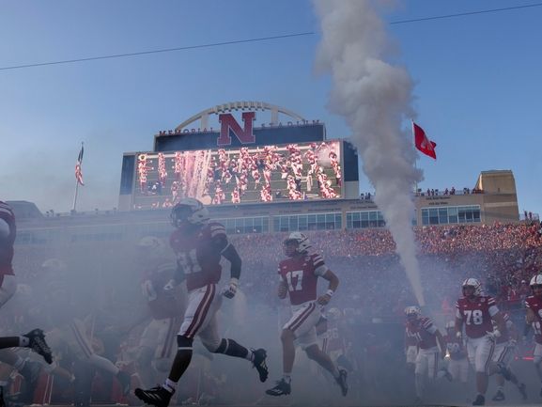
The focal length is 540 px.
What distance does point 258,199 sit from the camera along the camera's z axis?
46268 mm

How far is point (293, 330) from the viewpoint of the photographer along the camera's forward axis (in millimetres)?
8345

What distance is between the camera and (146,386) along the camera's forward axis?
395 inches

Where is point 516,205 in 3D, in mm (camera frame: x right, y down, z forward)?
(22298, 168, 48247)

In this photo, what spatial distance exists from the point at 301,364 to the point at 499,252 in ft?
92.2

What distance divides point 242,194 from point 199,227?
39435 mm

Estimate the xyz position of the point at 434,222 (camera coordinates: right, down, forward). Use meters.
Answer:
(14.49, 1.66, 47.22)

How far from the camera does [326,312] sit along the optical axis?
1234 cm

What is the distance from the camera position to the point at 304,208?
47.9 metres

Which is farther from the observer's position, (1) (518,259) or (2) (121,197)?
(2) (121,197)

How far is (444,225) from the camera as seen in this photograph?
4633 cm

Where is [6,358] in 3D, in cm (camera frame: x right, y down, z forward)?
(-367, 215, 757)

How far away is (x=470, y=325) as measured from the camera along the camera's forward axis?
9.75 meters

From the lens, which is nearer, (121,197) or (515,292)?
(515,292)

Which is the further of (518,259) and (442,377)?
(518,259)

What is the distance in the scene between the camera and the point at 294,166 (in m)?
46.4

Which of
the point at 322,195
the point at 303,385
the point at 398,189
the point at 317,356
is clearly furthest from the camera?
the point at 322,195

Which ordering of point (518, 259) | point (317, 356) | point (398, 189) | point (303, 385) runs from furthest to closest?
point (518, 259), point (398, 189), point (303, 385), point (317, 356)

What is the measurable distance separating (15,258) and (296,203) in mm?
23723

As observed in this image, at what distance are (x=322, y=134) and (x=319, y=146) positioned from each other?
3808mm

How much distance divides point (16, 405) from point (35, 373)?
1.58m

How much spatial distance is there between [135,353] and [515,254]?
28676 mm

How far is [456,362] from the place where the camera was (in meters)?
10.8
